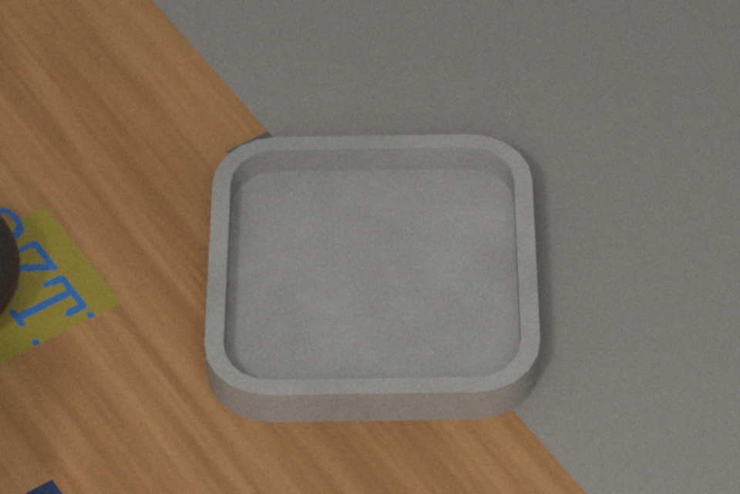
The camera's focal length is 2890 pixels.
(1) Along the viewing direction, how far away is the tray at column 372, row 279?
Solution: 34.0 in.
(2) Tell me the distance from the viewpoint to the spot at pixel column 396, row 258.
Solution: 34.2 in.
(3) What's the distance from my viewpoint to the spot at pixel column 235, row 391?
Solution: 32.5 in.
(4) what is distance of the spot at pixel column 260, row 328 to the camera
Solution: 33.5 in.
